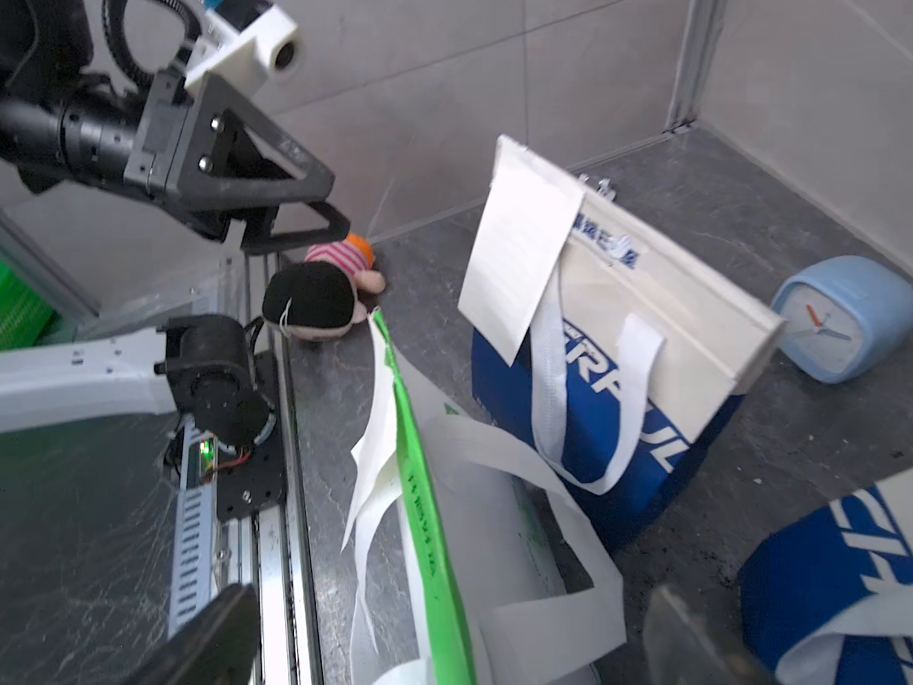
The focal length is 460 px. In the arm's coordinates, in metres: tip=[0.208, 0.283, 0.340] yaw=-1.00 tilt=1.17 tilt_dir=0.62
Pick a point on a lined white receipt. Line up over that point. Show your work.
Lined white receipt: at (535, 197)
Where the gripper would land: (490, 667)
Offset right in the image ≈ 0.037 m
Offset up in the image ≈ 0.235 m
Image right, in the arm's axes = (cos(yaw), sin(yaw)) = (cos(-1.00), sin(-1.00)) = (0.540, -0.841)
Image up, in the arm's axes = (-sin(yaw), cos(yaw)) = (0.841, 0.540)
Move = offset right · image right + offset up · image up = 0.037 · (0.540, -0.841) + 0.235 · (0.841, 0.540) = (0.218, 0.096) m
Goal = tip + move = (0.208, 0.283) + (0.218, 0.096) = (0.426, 0.379) m
Length of the move = √(0.218² + 0.096²) = 0.238 m
Lined up already (within 0.02 m)? 0.238 ≥ 0.02, so no
